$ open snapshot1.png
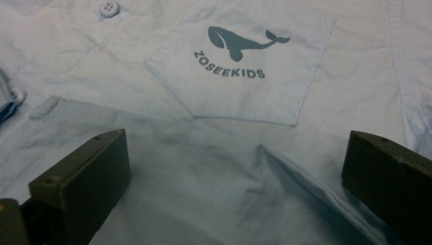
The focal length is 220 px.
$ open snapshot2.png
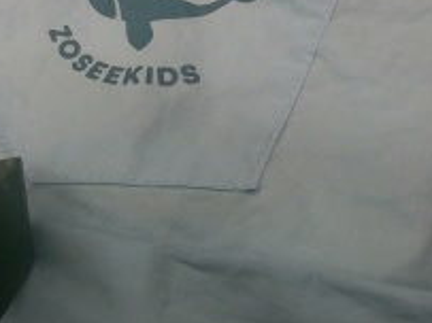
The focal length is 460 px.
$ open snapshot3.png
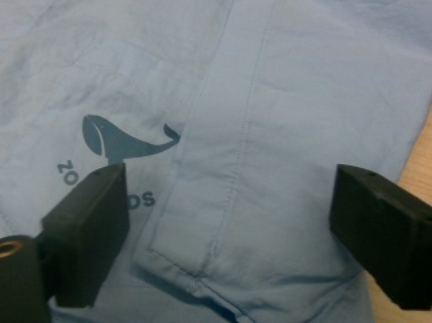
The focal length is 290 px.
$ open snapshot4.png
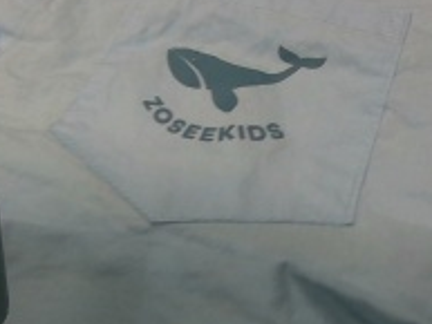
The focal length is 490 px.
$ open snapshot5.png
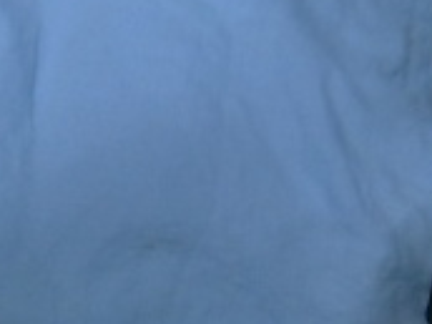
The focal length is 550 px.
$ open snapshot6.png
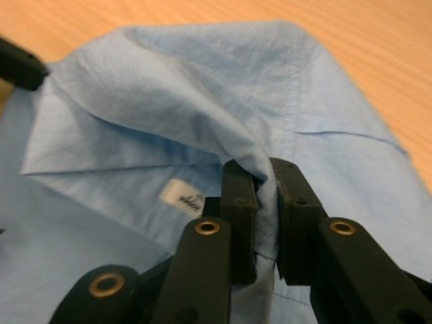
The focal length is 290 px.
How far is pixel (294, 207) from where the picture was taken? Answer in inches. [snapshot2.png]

3.5 inches

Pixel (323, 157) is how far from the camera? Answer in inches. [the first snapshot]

3.9 inches

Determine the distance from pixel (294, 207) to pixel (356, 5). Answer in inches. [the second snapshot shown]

2.2 inches

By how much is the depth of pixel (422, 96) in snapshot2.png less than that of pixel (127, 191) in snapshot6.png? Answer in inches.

2.1 inches

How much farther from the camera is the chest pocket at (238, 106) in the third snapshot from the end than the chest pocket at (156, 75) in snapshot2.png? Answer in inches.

1.6 inches

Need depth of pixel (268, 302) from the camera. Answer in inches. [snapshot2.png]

3.2 inches

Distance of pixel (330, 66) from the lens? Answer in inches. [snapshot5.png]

4.5 inches

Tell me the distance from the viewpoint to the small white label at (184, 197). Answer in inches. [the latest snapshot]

6.0 inches

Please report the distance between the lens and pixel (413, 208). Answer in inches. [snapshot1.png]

2.4 inches

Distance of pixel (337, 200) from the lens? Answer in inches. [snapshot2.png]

3.6 inches

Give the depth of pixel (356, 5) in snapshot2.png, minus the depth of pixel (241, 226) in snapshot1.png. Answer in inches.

1.0 inches

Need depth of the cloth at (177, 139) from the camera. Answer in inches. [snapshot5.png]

3.9 inches

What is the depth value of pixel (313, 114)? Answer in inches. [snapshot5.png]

4.3 inches

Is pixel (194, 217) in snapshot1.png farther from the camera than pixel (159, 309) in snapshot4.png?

No

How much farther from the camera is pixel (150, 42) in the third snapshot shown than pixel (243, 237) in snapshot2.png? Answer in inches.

1.5 inches

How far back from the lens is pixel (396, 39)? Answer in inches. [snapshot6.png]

9.3 inches

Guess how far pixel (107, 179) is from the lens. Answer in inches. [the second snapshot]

3.6 inches

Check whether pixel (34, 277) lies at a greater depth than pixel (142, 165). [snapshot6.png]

No

